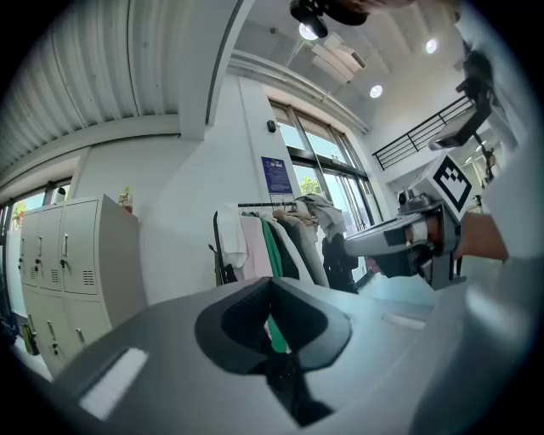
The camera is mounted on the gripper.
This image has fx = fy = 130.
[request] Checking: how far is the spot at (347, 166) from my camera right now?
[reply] 3.06 m.
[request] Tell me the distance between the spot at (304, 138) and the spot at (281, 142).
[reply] 1.25 m.
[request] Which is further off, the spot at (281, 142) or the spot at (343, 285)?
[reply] The spot at (281, 142).
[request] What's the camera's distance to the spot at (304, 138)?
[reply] 2.42 m.
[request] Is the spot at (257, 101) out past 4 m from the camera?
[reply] No.
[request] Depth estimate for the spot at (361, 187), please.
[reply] 3.41 m.
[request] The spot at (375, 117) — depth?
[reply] 3.42 m.
